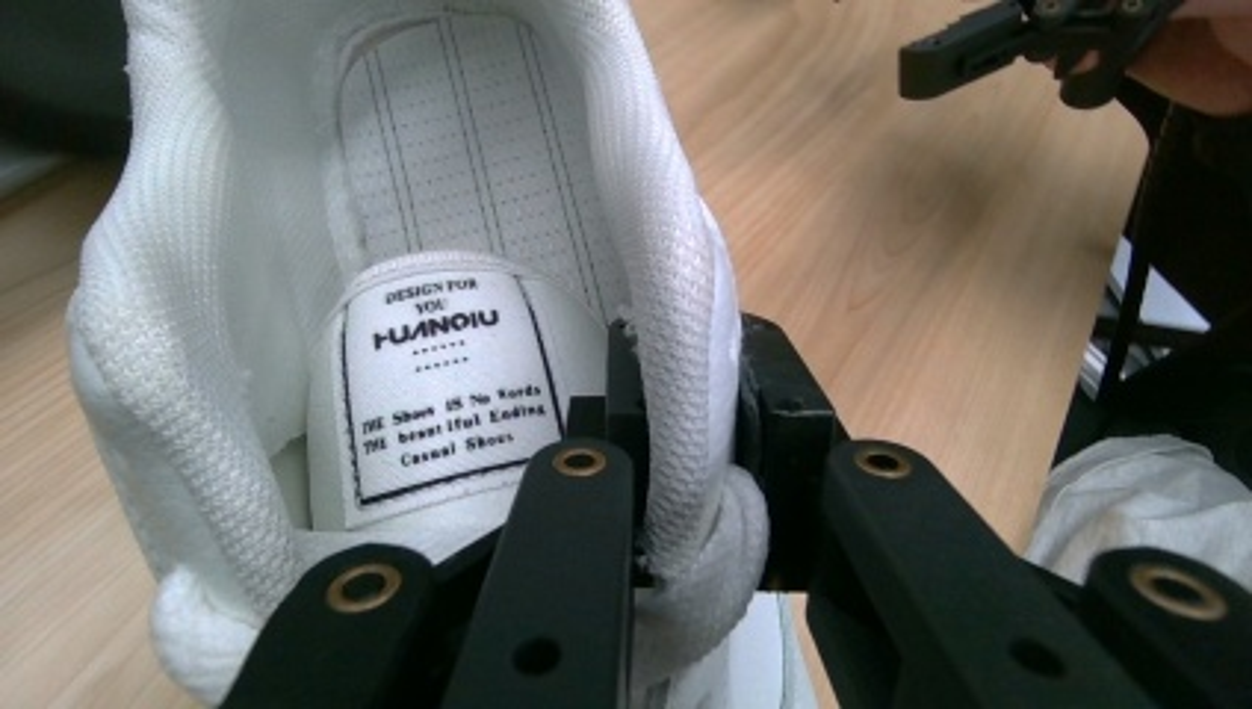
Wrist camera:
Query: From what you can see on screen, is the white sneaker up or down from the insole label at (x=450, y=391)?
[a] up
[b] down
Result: [a] up
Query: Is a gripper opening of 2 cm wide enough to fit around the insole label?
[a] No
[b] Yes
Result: [a] No
